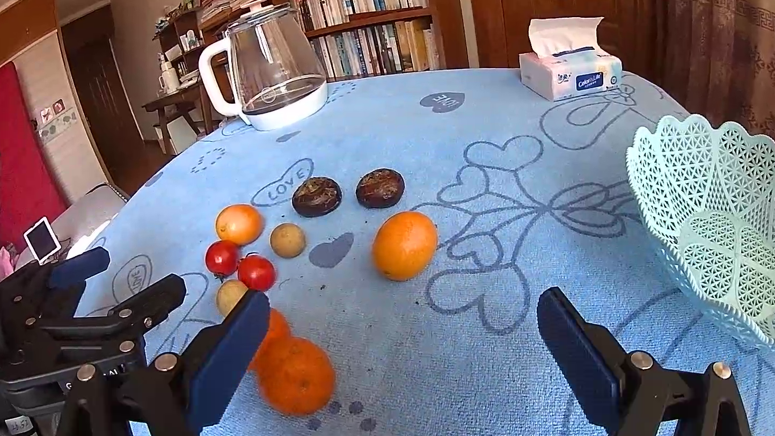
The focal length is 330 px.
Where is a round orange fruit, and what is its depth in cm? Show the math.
Position in the image: (405, 240)
Endpoints: (381, 273), (427, 216)
Span in the image = sqrt((427 - 381)^2 + (273 - 216)^2) = 73 px
True span ≈ 4.4 cm
Depth = focal length * true span / span in the image = 330 * 4.4 / 73 = 19.9 cm
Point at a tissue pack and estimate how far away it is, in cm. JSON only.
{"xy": [566, 63], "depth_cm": 35.8}
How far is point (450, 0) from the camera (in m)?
1.116
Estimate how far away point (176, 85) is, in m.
1.956
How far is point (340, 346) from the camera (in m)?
0.171
